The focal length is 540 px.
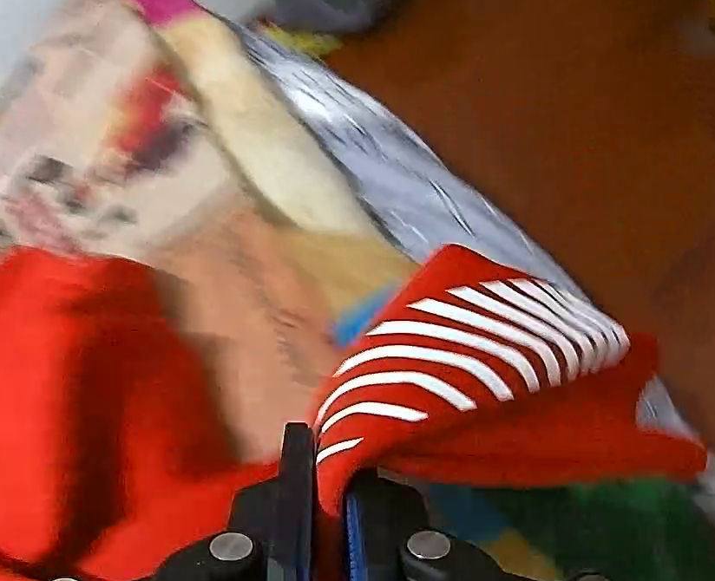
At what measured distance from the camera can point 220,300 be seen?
0.825 ft

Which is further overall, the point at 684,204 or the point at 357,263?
the point at 684,204

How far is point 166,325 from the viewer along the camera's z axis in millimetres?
247

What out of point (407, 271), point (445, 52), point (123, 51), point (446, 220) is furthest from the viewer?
point (445, 52)

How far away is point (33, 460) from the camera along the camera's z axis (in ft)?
0.643

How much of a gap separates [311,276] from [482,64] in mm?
933

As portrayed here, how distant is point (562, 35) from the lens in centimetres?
95.0

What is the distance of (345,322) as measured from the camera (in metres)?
0.227

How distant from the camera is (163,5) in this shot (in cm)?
55.6

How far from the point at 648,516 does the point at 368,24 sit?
48.08 inches

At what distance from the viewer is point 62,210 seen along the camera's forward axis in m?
0.445

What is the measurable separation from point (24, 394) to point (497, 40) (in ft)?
3.582

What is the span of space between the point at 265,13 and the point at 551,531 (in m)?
1.439

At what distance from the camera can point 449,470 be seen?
9.9 centimetres

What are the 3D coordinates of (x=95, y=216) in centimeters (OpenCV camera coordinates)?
(-22.0, -6.4, 41.0)

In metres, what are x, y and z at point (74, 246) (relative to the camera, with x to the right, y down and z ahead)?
(-0.234, -0.038, 0.398)

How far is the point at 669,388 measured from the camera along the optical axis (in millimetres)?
629

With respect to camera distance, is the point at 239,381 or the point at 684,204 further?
the point at 684,204

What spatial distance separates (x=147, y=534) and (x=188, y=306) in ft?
0.406

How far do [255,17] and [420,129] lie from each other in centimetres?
69.7

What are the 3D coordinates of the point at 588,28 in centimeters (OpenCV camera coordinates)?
(48.3, -53.8, 93.1)

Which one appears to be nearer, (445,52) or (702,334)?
(702,334)

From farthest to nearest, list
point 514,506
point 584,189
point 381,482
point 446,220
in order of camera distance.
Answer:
point 584,189
point 446,220
point 514,506
point 381,482
